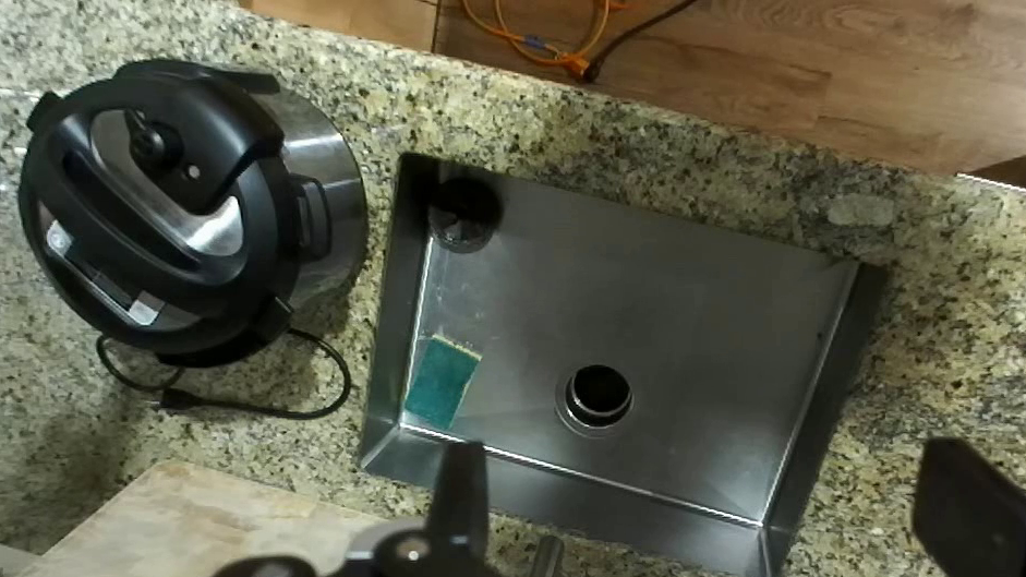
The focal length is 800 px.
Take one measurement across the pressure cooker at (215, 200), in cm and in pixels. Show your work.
True size ≈ 28.1 cm
Edge pixels: (40, 263), (349, 152)
Size in the image = √((349 - 40)² + (263 - 152)²) = 328 px
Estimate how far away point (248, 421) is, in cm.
95.4
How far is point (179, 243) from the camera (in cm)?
62.0
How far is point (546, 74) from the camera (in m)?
1.580
